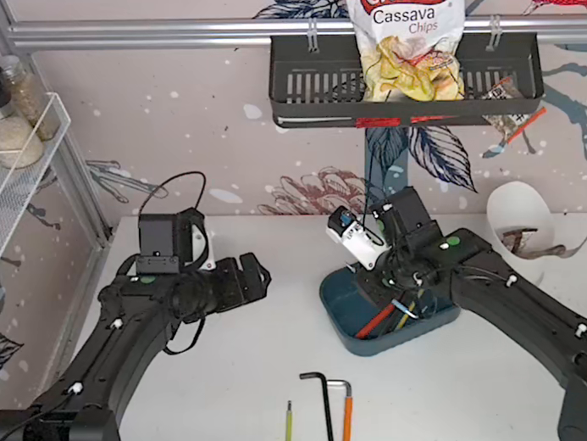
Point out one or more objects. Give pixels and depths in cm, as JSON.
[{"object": "green hex key", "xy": [290, 419], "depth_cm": 96.6}]
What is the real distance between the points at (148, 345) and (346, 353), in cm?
47.0
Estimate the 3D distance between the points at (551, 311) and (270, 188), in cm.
74.4
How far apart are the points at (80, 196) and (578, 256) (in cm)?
91.9
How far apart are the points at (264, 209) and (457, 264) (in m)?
0.653
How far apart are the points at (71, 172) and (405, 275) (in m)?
0.738
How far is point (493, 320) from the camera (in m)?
0.675
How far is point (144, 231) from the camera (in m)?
0.719
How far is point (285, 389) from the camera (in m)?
0.998
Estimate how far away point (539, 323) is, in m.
0.627
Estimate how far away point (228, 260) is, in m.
0.826
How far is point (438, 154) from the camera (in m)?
1.186
